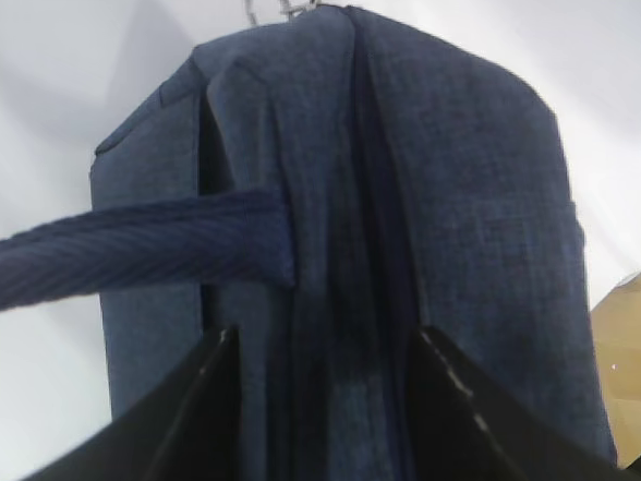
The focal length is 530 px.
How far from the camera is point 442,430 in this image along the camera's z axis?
93mm

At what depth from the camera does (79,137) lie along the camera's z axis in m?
0.263

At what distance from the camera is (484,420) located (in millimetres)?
80

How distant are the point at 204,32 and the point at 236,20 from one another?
0.064ft

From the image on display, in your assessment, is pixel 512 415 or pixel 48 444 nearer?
pixel 512 415

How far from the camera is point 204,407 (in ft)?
0.294

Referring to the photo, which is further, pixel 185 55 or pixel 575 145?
pixel 575 145

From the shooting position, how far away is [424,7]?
0.340m

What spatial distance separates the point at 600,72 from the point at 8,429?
0.435 m

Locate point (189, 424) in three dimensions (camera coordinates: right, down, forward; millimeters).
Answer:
(-19, 27, 80)

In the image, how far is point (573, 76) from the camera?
0.388m

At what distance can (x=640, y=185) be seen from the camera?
0.412m

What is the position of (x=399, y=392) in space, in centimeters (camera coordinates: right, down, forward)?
(1.7, 3.2, 11.7)

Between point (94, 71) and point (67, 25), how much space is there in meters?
0.024

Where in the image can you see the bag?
[466,197]

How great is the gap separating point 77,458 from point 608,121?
42.7cm

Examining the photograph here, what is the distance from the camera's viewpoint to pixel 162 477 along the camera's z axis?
0.067 meters

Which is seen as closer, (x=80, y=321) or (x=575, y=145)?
(x=80, y=321)
